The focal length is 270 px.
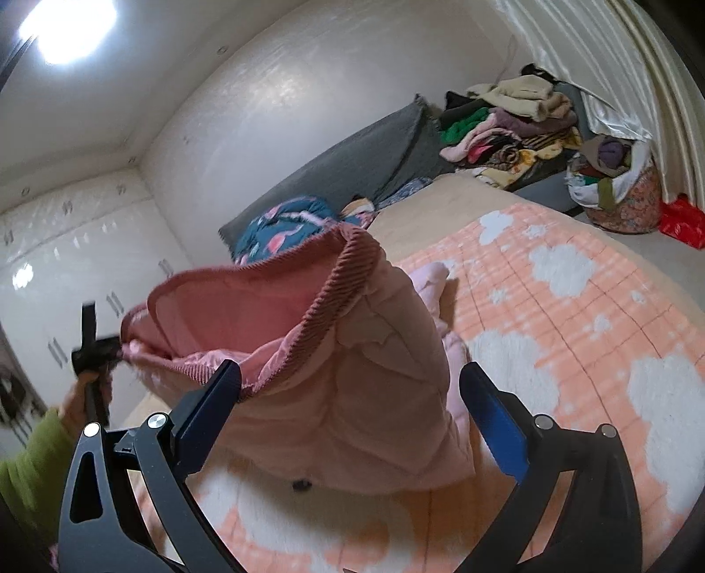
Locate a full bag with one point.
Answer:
[617, 189]

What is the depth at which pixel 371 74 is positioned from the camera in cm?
170.2

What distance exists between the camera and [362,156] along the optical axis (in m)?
1.894

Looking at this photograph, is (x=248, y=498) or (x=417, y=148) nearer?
(x=248, y=498)

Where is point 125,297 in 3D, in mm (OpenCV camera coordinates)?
(-2160, 70, 1936)

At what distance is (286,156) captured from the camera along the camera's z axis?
2.160 m

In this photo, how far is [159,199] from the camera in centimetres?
256.5

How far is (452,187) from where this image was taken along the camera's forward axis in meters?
1.206

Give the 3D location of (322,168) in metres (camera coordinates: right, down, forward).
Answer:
(-0.230, -0.978, 2.019)

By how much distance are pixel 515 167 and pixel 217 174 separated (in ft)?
8.432

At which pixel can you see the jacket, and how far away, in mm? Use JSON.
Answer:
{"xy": [352, 396], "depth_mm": 130}

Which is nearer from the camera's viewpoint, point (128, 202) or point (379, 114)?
point (379, 114)

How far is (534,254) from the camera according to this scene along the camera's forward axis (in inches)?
14.74

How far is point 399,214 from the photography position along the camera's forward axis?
1306 millimetres

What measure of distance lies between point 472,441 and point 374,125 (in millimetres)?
2196

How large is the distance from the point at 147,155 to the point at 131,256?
4.481 ft

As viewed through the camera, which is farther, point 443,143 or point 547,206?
point 443,143

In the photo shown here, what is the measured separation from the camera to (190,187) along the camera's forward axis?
95.81 inches

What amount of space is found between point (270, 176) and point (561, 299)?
2.472 m
